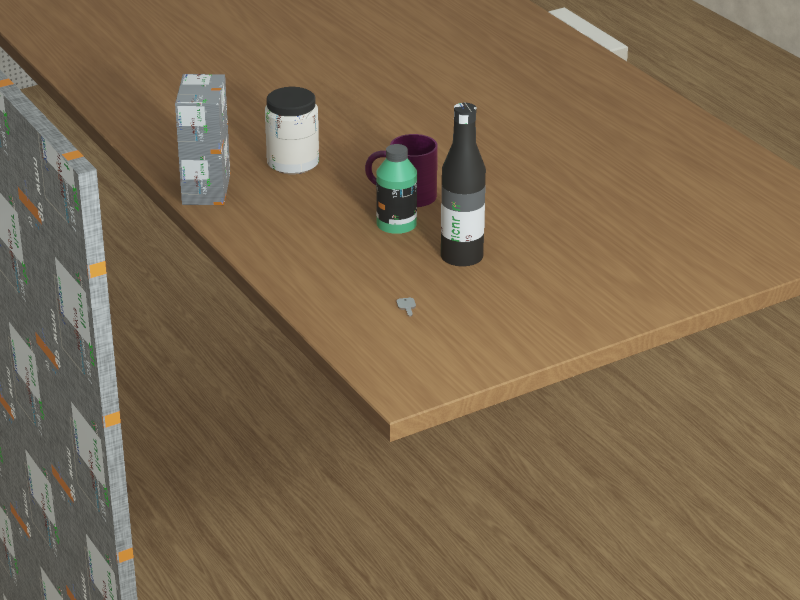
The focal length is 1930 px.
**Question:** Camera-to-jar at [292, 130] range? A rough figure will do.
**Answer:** 9 ft

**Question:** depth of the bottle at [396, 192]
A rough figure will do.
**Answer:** 9 ft

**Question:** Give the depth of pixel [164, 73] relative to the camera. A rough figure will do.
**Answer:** 10 ft

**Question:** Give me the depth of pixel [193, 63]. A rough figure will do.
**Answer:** 11 ft

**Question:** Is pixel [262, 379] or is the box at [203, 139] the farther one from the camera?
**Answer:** pixel [262, 379]

